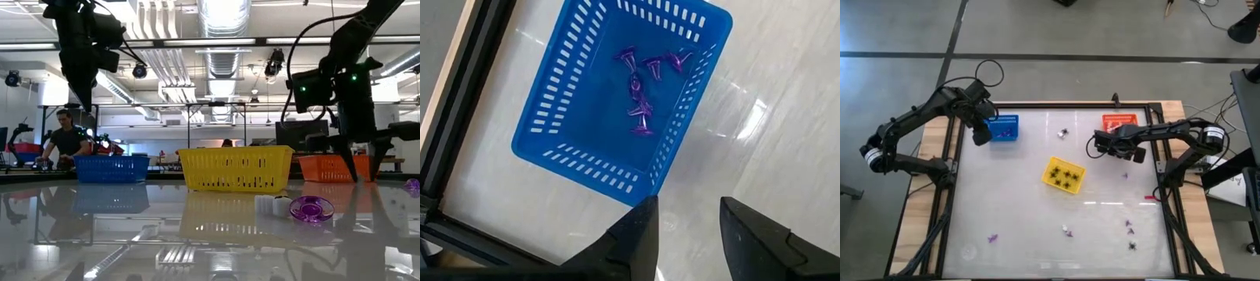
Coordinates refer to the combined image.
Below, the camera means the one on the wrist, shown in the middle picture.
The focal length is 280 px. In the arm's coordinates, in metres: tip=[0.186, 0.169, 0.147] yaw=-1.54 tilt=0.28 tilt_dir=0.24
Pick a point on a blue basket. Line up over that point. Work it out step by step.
Blue basket: at (623, 91)
Going straight down, the gripper lands at: (685, 168)
Gap right in the picture ≈ -0.056 m
Gap up in the picture ≈ 0.070 m
Picture right, in the arm's axes = (cos(yaw), sin(yaw)) = (cos(-1.54), sin(-1.54)) = (0.031, -1.000)
Picture up, in the arm's axes = (-sin(yaw), cos(yaw)) = (1.000, 0.031)
Move = gap right × picture right + gap up × picture up = -0.056 × (0.031, -1.000) + 0.070 × (1.000, 0.031) = (0.068, 0.058) m
Goal = tip + move = (0.186, 0.169) + (0.068, 0.058) = (0.254, 0.227) m
Distance to move = √(0.068² + 0.058²) = 0.089 m
Lined up already (within 0.02 m)? 0.089 ≥ 0.02, so no
